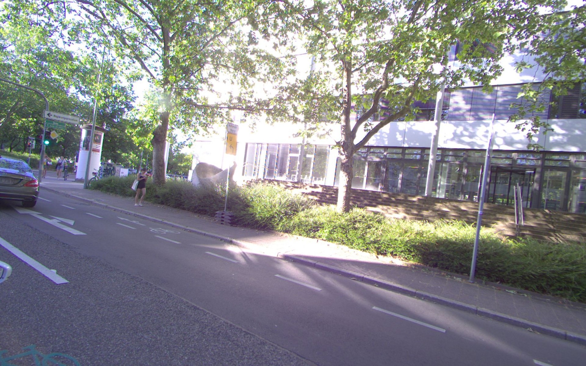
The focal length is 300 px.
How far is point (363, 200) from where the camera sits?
53.6 ft

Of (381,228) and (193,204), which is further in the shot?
(193,204)

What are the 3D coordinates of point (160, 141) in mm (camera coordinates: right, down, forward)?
(-6509, -2344, 14648)

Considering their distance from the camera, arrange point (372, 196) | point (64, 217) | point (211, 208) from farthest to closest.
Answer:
point (372, 196)
point (211, 208)
point (64, 217)

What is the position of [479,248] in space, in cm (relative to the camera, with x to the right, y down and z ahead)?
(448, 132, 727)

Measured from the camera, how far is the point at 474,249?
24.0ft

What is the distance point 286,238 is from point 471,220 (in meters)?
8.91

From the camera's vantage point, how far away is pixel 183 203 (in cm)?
1269

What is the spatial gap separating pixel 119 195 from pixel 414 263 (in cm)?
1450

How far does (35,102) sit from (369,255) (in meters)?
41.0

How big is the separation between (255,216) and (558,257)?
8.15 meters

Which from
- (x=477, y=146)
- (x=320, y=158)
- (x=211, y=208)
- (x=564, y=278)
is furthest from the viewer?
(x=320, y=158)

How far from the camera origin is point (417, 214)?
14.2 meters

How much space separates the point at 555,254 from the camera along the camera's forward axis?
702 cm

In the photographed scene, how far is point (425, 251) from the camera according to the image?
25.4 ft

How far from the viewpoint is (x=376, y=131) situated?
9726 mm

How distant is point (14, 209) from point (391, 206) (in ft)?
48.2

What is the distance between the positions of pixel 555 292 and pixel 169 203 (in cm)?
1289

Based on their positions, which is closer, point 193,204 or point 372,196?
point 193,204

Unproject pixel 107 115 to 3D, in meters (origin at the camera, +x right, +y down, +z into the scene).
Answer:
(-25.12, -9.75, 40.46)

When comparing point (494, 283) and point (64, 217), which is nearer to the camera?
point (494, 283)

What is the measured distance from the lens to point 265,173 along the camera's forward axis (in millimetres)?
27693

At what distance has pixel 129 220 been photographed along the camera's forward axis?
32.9ft
